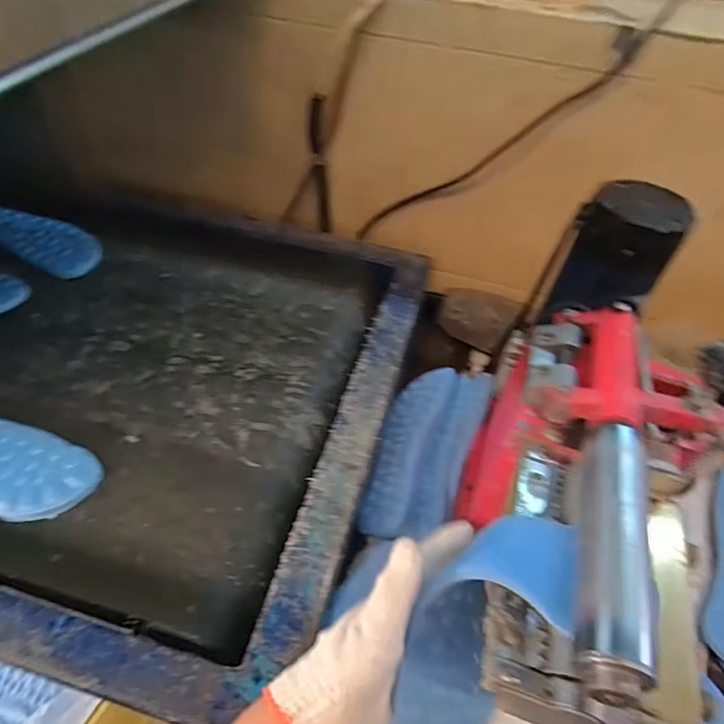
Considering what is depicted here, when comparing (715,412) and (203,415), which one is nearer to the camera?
(715,412)

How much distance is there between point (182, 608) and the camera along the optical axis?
14.56 inches

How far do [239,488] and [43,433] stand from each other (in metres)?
0.204

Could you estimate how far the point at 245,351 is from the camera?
56.7 centimetres

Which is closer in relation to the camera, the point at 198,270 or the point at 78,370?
the point at 78,370

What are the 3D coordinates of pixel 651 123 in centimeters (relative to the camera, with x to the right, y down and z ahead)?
(30.3, -24.5, 56.6)

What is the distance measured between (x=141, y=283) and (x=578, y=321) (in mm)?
506

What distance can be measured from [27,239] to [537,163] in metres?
0.656

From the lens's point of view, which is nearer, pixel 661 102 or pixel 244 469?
pixel 244 469

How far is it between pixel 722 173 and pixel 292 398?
20.35 inches

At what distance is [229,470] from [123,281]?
0.320 meters

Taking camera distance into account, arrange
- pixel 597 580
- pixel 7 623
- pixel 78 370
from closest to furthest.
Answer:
pixel 597 580, pixel 7 623, pixel 78 370

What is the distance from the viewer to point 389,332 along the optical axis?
1.953 feet

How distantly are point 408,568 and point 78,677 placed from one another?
0.258m

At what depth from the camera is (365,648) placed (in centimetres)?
26.4

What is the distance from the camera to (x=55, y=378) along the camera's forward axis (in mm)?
520

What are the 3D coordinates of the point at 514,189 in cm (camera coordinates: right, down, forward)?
(19.1, -21.2, 66.6)

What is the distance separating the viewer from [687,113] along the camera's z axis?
0.549m

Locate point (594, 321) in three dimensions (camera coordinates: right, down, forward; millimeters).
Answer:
(192, -30, 425)

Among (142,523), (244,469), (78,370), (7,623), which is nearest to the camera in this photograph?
(7,623)

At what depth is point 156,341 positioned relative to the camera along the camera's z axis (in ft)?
1.868

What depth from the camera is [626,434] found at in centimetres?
33.4

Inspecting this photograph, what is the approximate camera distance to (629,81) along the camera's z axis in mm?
549
